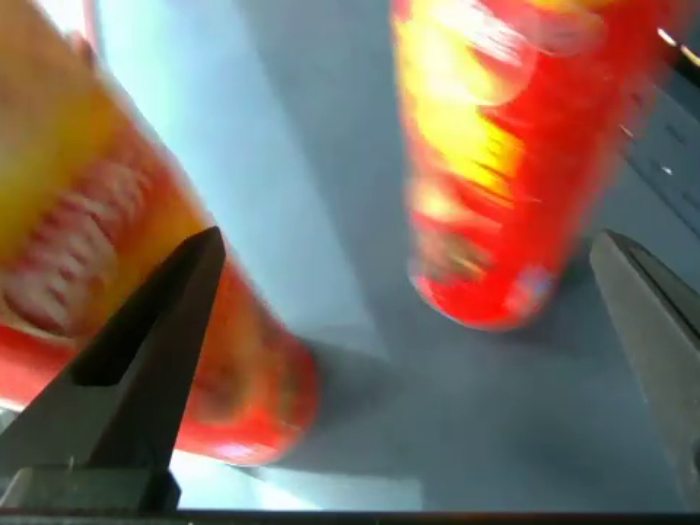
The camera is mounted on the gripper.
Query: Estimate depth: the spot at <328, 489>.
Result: Approximately 211 mm
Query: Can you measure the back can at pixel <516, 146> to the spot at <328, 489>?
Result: Approximately 167 mm
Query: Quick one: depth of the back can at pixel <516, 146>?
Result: Approximately 122 mm
